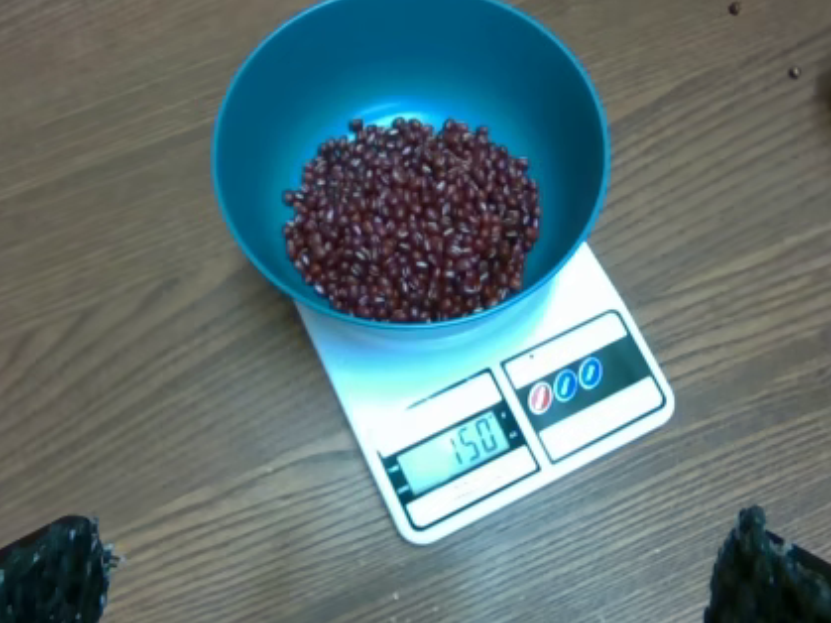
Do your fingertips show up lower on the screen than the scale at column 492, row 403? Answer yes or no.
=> Yes
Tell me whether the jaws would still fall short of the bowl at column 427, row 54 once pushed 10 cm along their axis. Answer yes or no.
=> Yes
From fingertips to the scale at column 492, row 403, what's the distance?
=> 228 mm
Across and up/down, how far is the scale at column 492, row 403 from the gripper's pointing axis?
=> Right 36 mm, then down 103 mm
